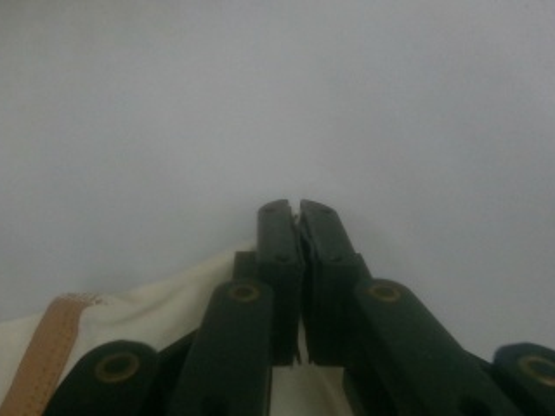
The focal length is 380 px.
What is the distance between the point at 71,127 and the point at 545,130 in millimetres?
152

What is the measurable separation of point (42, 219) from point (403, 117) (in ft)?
0.39

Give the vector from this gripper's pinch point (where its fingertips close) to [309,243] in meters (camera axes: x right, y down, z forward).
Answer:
(0.004, 0.001, -0.029)

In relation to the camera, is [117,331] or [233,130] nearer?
[117,331]

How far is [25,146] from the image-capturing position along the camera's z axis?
11.8 cm

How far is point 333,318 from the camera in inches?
3.06

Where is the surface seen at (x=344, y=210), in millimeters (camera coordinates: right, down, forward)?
(20, 1, 116)

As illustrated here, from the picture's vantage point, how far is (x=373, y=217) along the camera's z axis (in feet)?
0.38

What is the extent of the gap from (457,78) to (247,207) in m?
0.08

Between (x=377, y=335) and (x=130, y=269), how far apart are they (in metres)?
0.08

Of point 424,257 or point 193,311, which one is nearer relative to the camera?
point 193,311

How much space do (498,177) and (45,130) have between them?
14.5 cm

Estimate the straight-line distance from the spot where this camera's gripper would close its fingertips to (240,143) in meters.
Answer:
0.03

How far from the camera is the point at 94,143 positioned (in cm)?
11.9

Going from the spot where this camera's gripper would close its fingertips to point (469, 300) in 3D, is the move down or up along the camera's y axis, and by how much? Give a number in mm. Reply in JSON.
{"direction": "down", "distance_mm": 20}

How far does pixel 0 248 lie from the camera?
0.361 ft

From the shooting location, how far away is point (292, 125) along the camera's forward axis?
122mm

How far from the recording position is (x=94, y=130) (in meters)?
0.12

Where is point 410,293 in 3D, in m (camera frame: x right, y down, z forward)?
(0.024, 0.016, 0.071)

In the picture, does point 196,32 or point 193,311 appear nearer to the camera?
point 193,311

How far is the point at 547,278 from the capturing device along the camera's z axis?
11.2cm

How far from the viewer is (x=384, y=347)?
5.9 cm

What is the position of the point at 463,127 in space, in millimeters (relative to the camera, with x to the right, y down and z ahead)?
(59, -26, 123)

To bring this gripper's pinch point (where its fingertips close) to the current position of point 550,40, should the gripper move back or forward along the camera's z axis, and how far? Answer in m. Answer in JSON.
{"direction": "forward", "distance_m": 0.018}

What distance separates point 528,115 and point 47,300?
15.9 centimetres
